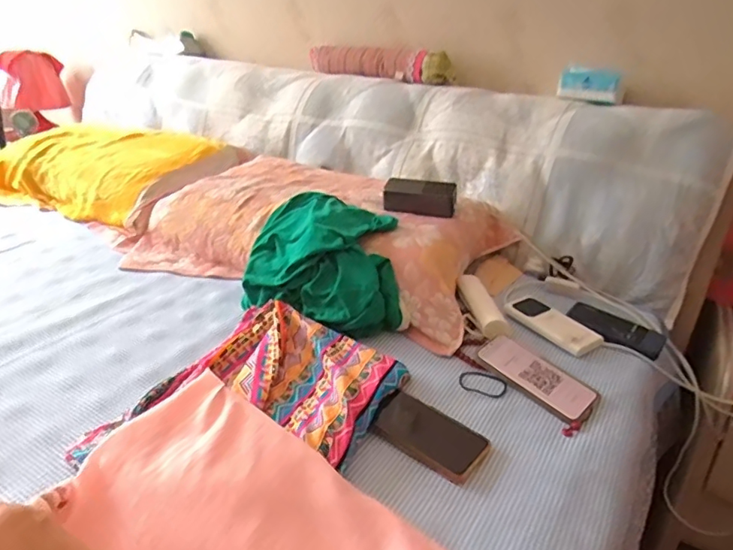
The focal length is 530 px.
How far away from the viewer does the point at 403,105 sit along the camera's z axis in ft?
4.016

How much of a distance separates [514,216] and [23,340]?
2.903 feet

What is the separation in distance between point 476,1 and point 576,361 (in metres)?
0.945

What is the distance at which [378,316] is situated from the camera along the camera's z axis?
2.612 ft

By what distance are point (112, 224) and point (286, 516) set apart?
2.809ft

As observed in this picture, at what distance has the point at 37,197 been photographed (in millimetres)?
1252

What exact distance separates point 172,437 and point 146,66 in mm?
1520

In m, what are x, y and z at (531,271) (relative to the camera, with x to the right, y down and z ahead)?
(0.323, -0.006, 1.047)

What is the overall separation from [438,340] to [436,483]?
262mm

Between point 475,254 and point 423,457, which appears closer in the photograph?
point 423,457

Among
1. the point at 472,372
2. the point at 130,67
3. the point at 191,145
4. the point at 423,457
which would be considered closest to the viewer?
the point at 423,457

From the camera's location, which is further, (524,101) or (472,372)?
(524,101)

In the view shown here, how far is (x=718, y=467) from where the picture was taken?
2.897 feet

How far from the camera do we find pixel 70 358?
2.356 ft

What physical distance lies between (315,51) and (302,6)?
0.180 m

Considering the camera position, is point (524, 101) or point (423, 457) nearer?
point (423, 457)

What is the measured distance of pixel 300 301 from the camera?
0.825 metres

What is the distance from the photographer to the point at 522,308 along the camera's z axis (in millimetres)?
890

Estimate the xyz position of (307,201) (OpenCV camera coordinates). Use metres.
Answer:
(-0.106, -0.131, 0.949)

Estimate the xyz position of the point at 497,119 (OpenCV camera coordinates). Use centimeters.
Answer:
(27.7, -32.8, 112.7)

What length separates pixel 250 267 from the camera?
2.863 ft

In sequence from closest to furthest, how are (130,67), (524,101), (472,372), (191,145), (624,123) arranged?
1. (472,372)
2. (624,123)
3. (524,101)
4. (191,145)
5. (130,67)

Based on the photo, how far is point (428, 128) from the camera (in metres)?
1.191
